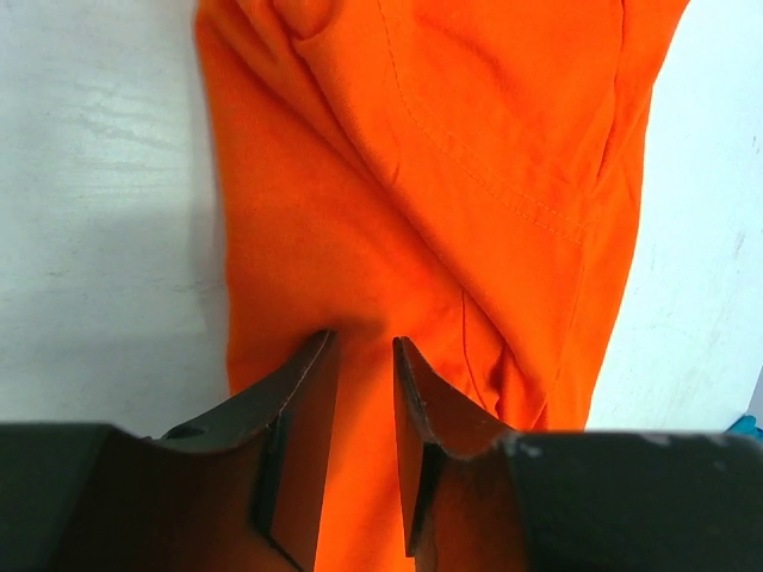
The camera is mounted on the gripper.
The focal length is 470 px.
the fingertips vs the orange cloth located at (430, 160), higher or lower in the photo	lower
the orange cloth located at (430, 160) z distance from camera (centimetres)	14
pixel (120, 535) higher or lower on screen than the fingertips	lower
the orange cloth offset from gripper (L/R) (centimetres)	right by 2
